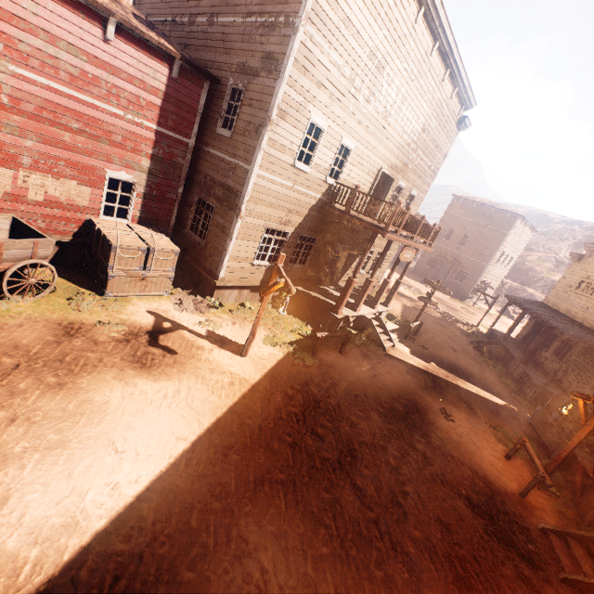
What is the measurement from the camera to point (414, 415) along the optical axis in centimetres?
978

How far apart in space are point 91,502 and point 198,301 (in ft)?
22.0

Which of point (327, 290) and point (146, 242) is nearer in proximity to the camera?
point (146, 242)

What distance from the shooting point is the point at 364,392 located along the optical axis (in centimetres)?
986

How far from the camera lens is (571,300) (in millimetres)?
18922

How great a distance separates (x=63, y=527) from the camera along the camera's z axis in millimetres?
3998

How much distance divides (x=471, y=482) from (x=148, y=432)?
8220 millimetres

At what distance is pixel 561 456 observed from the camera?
9125 mm

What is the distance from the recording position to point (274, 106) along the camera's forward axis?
873 centimetres

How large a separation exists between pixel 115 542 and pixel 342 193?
11836 millimetres

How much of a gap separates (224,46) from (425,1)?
740 centimetres

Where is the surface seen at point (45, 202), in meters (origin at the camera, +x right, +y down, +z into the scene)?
(-7.24, -2.72, 8.56)

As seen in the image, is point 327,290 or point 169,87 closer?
point 169,87

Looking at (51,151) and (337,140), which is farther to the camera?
(337,140)

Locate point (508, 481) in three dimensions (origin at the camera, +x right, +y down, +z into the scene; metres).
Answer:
(6.09, 5.32, 8.57)

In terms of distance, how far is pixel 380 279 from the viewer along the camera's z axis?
21.3 m

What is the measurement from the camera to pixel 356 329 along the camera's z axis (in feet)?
46.3

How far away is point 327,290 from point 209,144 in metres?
8.26

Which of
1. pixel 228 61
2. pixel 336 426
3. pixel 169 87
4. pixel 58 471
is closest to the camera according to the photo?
pixel 58 471

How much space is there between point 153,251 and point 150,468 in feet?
21.0

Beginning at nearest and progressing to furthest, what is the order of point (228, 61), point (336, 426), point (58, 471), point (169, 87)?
1. point (58, 471)
2. point (336, 426)
3. point (169, 87)
4. point (228, 61)

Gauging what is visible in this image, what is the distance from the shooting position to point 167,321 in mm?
9133

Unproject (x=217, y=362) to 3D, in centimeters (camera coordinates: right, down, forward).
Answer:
(-221, 183, 829)
